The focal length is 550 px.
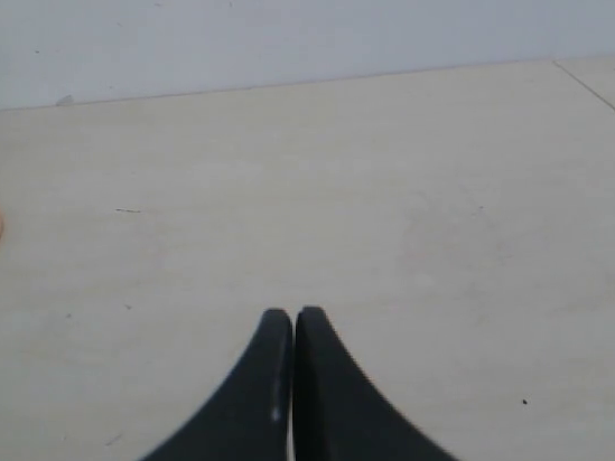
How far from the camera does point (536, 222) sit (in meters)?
0.42

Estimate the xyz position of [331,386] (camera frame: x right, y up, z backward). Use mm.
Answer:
(4, -24, -86)

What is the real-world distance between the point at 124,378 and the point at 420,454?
0.29 m

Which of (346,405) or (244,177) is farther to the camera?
(244,177)

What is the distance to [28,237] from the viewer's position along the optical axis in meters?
0.45

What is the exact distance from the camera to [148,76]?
63.3cm

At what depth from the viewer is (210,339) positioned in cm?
35.0

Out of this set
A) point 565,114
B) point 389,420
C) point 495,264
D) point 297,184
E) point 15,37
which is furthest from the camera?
point 15,37

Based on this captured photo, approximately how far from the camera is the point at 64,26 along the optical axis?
0.59 m

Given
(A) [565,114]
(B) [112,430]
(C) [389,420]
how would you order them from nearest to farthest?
(C) [389,420] → (B) [112,430] → (A) [565,114]

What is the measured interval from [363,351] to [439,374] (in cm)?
4.5

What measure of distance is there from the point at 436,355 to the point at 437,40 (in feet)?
1.41

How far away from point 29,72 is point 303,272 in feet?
1.43

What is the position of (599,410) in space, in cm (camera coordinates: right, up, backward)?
(15.1, -9.3, -29.7)

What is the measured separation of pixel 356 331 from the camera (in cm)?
34.7

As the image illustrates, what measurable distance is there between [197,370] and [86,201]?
0.739 ft

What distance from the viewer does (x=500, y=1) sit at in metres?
0.61

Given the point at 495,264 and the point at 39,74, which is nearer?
the point at 495,264

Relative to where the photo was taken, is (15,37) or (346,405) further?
(15,37)

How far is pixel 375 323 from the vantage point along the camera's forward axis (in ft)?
1.15

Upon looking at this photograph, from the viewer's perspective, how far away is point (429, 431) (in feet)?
0.96

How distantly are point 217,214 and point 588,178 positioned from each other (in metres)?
0.31

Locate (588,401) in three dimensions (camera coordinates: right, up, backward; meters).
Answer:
(0.148, -0.090, -0.302)
